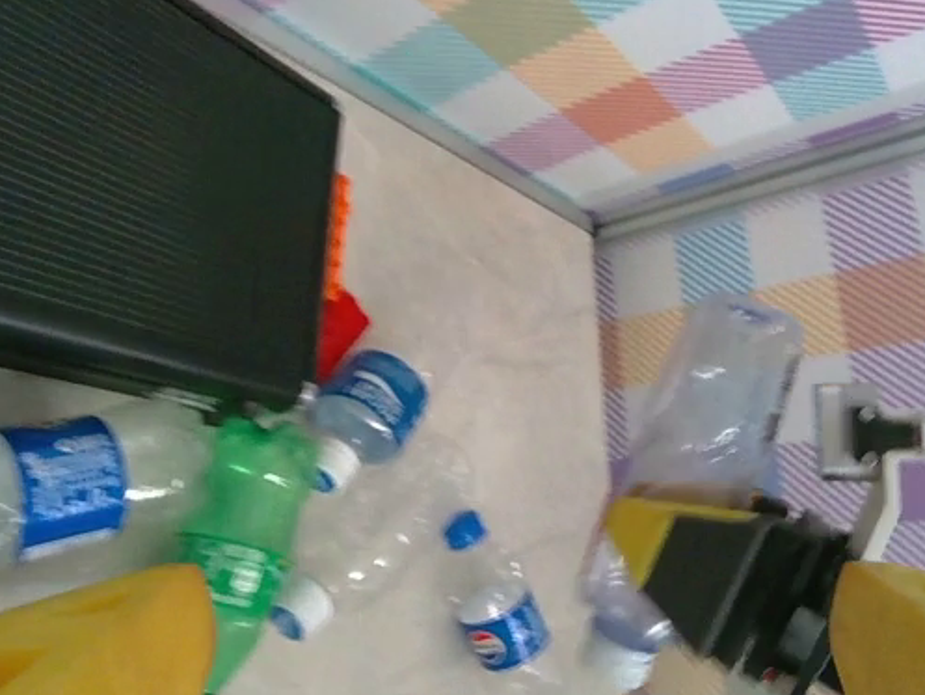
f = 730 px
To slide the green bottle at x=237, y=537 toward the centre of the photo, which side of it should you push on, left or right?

Left.

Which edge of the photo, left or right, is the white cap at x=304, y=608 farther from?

Right.

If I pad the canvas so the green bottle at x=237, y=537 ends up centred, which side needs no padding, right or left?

Right.

